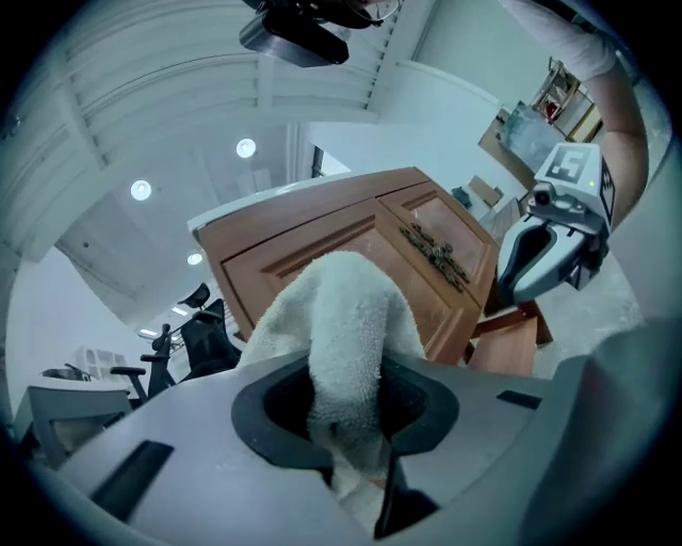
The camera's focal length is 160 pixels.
From the lens, the cloth near 346,321 is about eighty-three millimetres away.
Measured from the camera, the spot at 343,134 sits behind the brown doors near 321,240 by two thousand nine hundred forty-five millimetres.
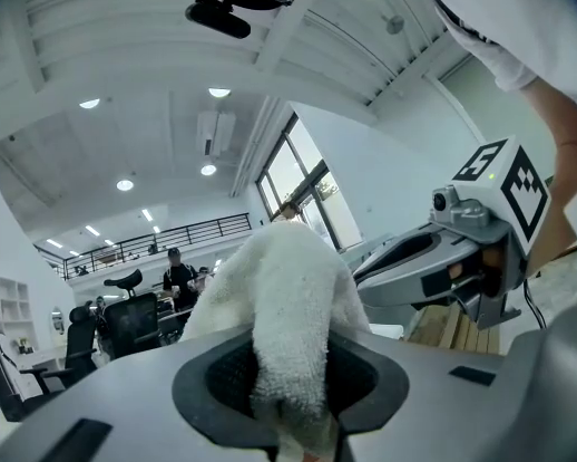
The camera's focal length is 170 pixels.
From the lens, the cloth near 284,281 is about ninety-three millimetres away.
Measured from the camera, the spot at 169,108 sits behind the spot at 237,346 by three thousand one hundred fifty-nine millimetres.
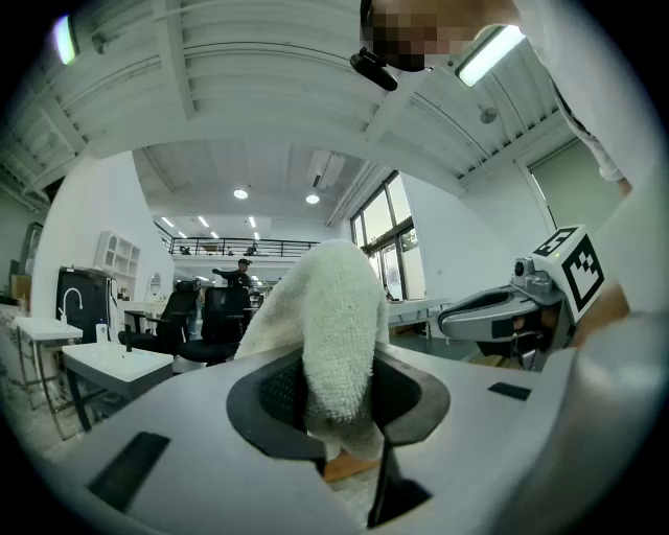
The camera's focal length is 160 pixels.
From the lens, the spot at 452,222 is about two thousand six hundred forty-eight millimetres away.
Measured from the camera, the spot at 479,240 sits behind the cloth near 332,334 by two thousand forty-nine millimetres.
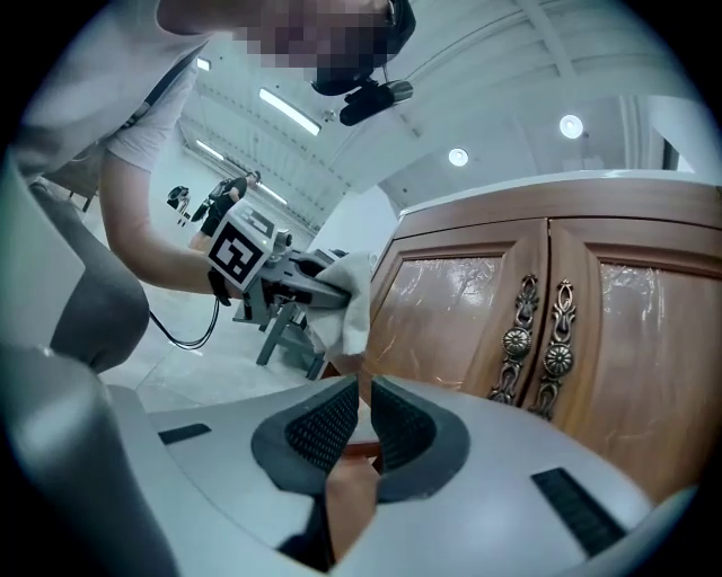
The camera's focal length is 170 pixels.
From the lens, the cloth near 357,316 is about two hundred sixteen millimetres away.
Measured from the camera, the spot at 306,174 sits behind the spot at 306,163 by six hundred thirty-four millimetres.
